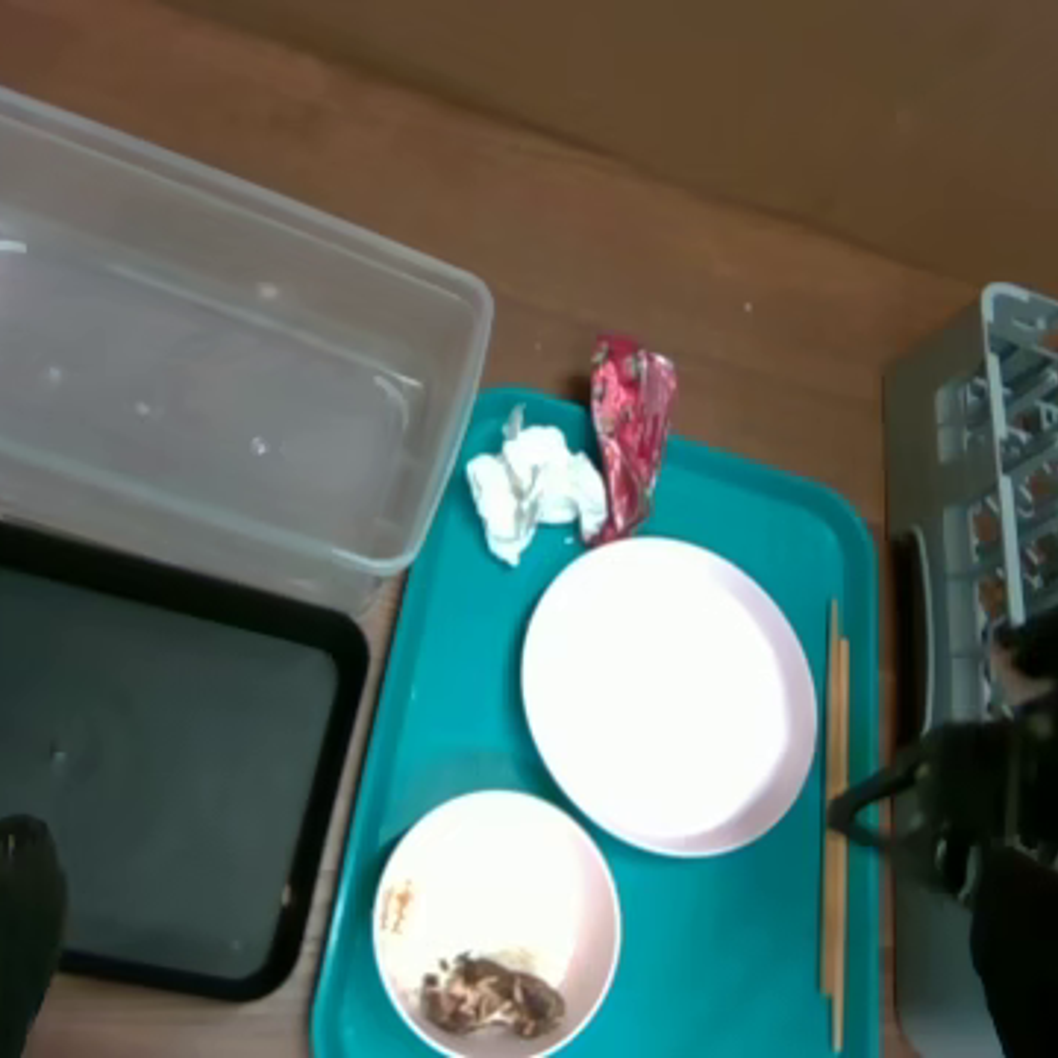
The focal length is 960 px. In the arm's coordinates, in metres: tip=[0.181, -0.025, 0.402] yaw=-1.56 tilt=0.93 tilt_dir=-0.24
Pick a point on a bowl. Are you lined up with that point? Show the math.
Bowl: pixel (498, 891)
Where the gripper would land if lowered vertically: (234, 945)
Error right in the image ≈ 0.124 m
Error up in the image ≈ 0.028 m
Image right, in the arm's axes = (cos(yaw), sin(yaw)) = (cos(-1.56), sin(-1.56)) = (0.011, -1.000)
Image up, in the arm's axes = (-sin(yaw), cos(yaw)) = (1.000, 0.011)
Move = error right × image right + error up × image up = 0.124 × (0.011, -1.000) + 0.028 × (1.000, 0.011) = (0.029, -0.124) m
Goal = tip + move = (0.181, -0.025) + (0.029, -0.124) = (0.210, -0.149) m
Length of the move = √(0.029² + (-0.124)²) = 0.127 m
Lined up (within 0.02 m)? 0.127 ≥ 0.02, so no
